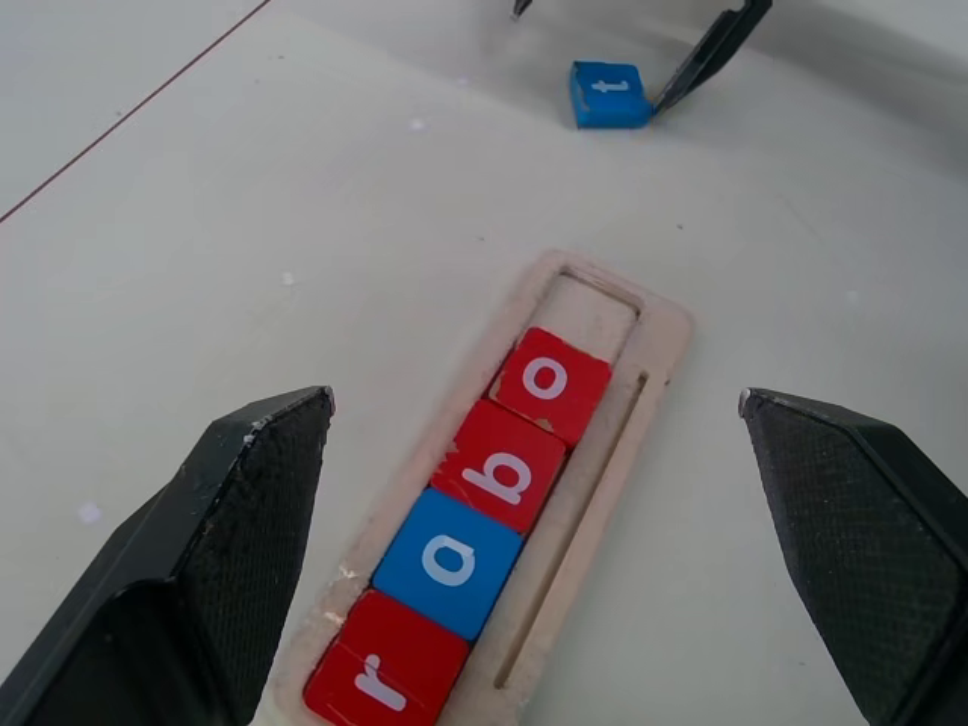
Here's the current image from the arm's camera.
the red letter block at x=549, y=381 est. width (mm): 31
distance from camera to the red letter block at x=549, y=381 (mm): 184
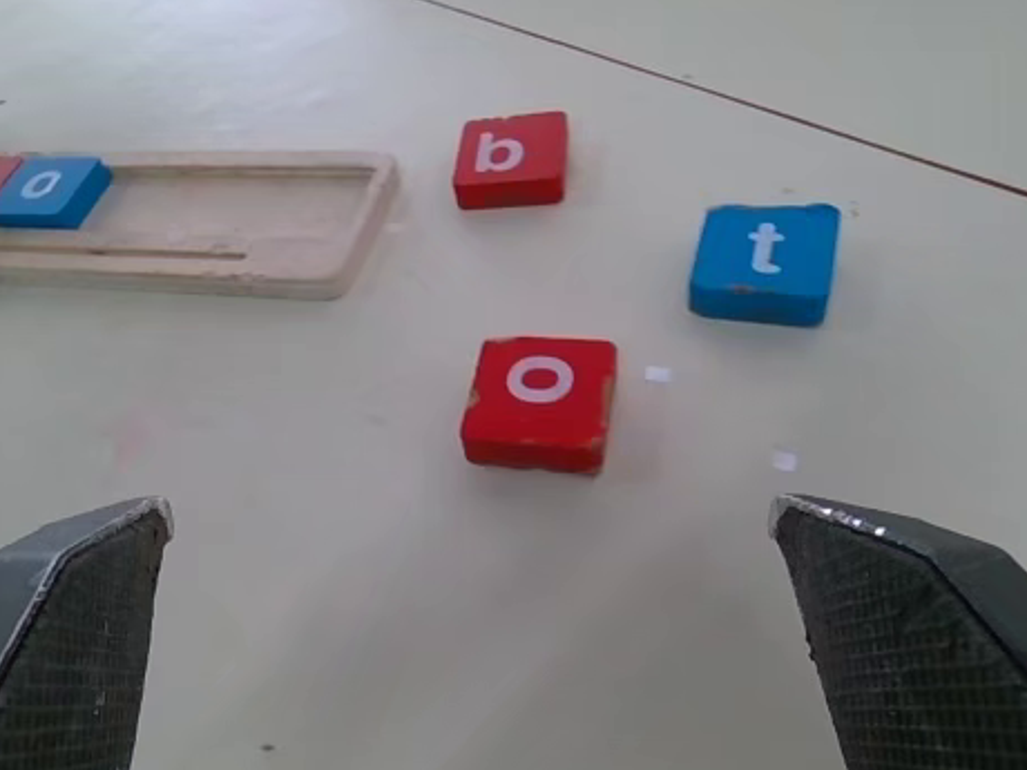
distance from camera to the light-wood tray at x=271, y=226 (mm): 251
